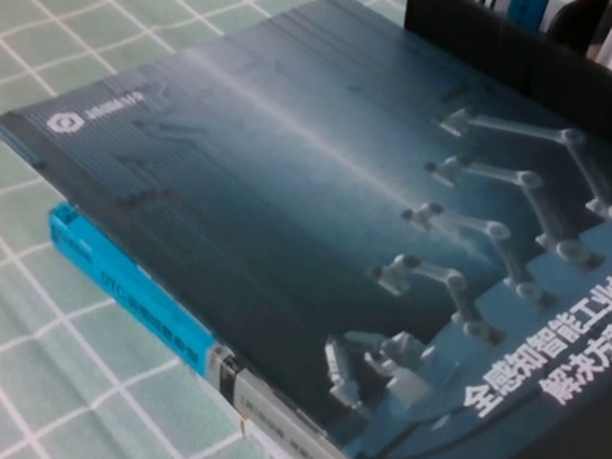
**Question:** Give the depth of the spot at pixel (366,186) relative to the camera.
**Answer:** About 17.1 inches.

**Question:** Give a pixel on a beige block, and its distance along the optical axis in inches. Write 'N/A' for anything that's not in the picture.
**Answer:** N/A

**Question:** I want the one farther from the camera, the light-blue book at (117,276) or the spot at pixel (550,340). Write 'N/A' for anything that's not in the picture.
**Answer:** The light-blue book at (117,276).

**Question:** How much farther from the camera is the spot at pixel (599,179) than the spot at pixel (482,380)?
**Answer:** About 3.9 inches.

